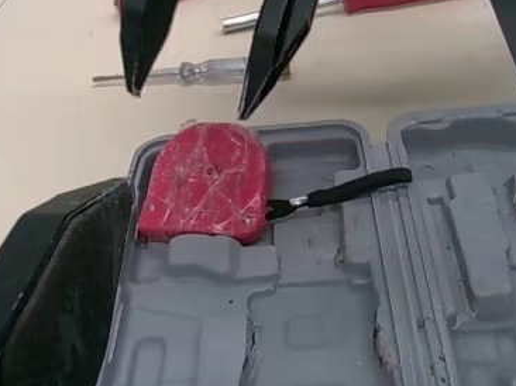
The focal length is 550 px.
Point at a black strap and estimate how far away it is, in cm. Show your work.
Pixel: (339, 190)
Opposite edges: (268, 211), (411, 173)
Span in pixels = √((411 - 268)² + (211 - 173)²) = 148 px
Physical span ≈ 6.7 cm
Depth = focal length · physical span / span in pixels = 550 · 6.7 / 148 = 24.9 cm
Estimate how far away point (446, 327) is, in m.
0.200
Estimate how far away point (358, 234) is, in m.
0.240
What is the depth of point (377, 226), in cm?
24.0
